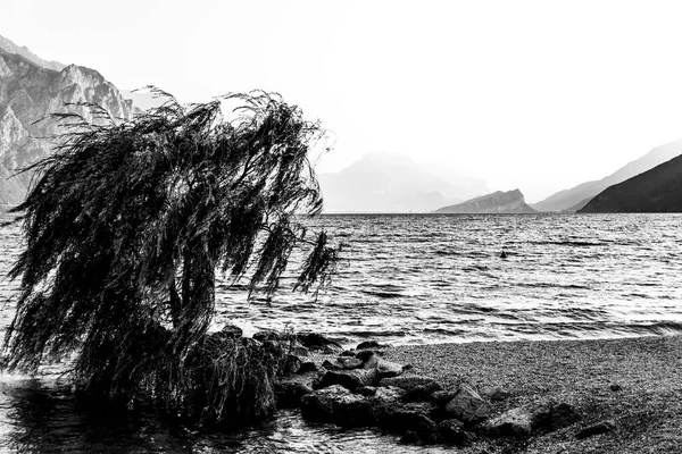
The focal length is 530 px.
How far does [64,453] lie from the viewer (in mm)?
10859

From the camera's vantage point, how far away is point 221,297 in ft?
116

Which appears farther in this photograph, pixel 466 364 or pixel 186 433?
pixel 466 364

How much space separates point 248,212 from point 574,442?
8992 millimetres

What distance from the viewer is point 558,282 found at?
41.2 metres

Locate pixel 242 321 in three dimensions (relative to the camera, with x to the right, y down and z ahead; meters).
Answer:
(-5.16, 4.98, 27.69)

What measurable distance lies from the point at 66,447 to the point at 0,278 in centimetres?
3855

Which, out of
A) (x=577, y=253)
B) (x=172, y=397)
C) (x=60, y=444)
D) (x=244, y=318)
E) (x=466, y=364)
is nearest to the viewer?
(x=60, y=444)

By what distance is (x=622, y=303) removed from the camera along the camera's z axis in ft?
104

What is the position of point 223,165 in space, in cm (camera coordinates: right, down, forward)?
(-300, -158, 1346)

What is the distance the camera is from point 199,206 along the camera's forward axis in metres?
12.7

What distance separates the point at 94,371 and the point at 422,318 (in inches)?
714

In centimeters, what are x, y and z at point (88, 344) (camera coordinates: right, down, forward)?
(-639, 297, 1332)

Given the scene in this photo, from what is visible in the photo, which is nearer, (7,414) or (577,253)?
(7,414)

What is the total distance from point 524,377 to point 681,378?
3.80 metres

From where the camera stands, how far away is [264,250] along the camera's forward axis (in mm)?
14867

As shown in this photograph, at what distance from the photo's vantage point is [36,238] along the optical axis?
44.4 feet

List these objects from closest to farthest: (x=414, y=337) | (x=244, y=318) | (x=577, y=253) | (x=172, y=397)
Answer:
1. (x=172, y=397)
2. (x=414, y=337)
3. (x=244, y=318)
4. (x=577, y=253)

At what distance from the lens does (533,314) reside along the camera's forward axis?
92.7ft

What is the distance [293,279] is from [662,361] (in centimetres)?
3221

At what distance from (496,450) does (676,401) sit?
3.83 metres

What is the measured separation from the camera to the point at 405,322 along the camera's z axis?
27000mm

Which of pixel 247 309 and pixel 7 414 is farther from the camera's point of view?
pixel 247 309
